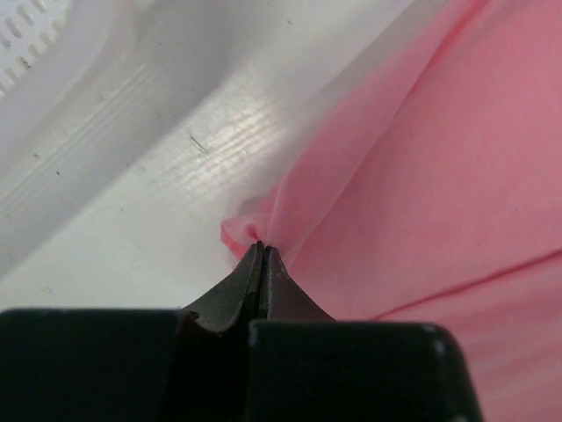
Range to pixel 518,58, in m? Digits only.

0.175

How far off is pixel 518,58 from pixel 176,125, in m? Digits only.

0.185

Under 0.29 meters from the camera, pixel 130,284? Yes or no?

yes

